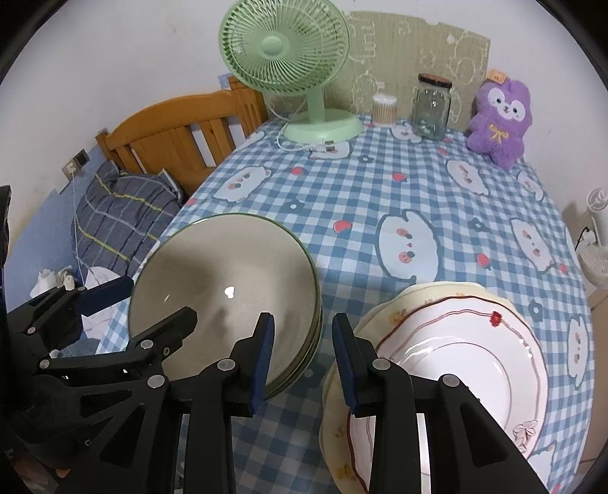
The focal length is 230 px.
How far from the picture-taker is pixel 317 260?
0.832 feet

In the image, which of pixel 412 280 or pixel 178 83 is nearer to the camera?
pixel 412 280

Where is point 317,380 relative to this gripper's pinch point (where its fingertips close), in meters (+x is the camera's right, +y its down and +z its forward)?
(0.012, 0.066, 0.053)

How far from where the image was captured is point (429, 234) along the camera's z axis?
0.253 meters

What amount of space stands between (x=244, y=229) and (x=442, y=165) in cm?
36.1

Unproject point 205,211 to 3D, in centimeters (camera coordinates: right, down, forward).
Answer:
(-14.4, -7.5, 32.5)

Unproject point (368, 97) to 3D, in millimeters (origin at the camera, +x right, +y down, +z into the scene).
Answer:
(158, -388, 439)

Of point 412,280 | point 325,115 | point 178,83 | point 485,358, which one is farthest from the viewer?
point 178,83

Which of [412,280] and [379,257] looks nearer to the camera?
[412,280]

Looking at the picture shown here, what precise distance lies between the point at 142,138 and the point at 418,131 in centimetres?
96.3

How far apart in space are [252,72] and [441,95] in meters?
0.346

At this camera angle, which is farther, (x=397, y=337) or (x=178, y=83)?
(x=178, y=83)

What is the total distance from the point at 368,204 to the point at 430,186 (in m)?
0.113

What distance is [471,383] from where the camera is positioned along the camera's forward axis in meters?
0.133

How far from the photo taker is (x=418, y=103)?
344mm

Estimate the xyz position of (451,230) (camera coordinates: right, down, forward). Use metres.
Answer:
(0.189, -0.039, 0.251)

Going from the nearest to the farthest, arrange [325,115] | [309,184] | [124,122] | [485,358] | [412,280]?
[485,358]
[412,280]
[309,184]
[325,115]
[124,122]

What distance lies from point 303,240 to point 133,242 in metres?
0.710

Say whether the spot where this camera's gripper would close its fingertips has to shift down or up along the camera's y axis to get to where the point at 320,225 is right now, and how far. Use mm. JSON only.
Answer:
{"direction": "up", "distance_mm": 80}

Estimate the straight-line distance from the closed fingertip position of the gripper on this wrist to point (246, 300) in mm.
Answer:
61

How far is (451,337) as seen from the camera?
0.151 meters

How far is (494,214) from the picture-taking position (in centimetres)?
25.8

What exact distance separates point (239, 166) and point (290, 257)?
0.317m

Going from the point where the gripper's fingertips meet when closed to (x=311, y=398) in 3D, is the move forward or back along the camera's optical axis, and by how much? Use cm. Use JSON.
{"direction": "forward", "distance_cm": 4.5}

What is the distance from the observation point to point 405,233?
0.849 ft

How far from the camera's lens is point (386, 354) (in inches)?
5.59

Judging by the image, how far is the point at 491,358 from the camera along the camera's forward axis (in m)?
0.136
